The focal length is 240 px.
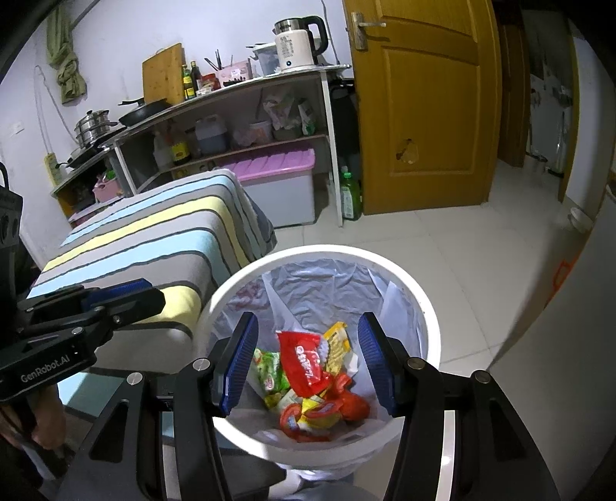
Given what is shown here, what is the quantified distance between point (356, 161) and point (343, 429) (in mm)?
1129

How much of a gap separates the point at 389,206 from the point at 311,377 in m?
1.03

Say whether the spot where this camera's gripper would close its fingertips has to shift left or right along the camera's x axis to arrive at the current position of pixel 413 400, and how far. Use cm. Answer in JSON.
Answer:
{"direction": "right", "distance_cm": 3.4}

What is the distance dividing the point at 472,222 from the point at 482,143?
444 mm

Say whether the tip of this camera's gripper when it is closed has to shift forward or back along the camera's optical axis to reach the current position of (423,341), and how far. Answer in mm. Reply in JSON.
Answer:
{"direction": "forward", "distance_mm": 61}

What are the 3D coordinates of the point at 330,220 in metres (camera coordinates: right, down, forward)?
(0.121, -0.194, 1.178)

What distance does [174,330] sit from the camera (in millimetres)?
180

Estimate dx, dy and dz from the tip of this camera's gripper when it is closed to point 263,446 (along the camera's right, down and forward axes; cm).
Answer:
(-3.2, 10.0, 0.2)

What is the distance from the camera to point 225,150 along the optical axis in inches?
44.01

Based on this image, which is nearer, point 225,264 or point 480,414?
point 480,414

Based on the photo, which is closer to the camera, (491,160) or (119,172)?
(119,172)

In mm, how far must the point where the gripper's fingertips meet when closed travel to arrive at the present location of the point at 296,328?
238

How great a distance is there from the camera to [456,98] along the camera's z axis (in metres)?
0.74

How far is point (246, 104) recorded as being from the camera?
1.09m

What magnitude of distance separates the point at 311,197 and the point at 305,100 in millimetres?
519

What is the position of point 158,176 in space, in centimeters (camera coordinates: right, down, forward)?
(-87.9, -49.2, 115.2)

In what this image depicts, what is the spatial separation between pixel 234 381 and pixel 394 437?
0.13 metres

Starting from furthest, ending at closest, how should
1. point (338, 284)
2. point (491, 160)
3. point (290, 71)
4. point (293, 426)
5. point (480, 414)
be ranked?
point (491, 160) → point (290, 71) → point (338, 284) → point (293, 426) → point (480, 414)

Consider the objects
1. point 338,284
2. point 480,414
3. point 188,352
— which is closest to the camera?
point 480,414

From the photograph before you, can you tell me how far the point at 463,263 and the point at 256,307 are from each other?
3.013ft

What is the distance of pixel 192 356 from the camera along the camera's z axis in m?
0.18

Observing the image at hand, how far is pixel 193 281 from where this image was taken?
0.23 metres

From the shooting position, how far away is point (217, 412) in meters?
0.06

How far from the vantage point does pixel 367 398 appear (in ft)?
0.81

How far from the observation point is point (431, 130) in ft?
2.83

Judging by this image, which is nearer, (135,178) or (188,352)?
(188,352)

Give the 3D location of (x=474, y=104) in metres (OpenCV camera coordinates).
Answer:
(0.820, -0.750, 0.743)
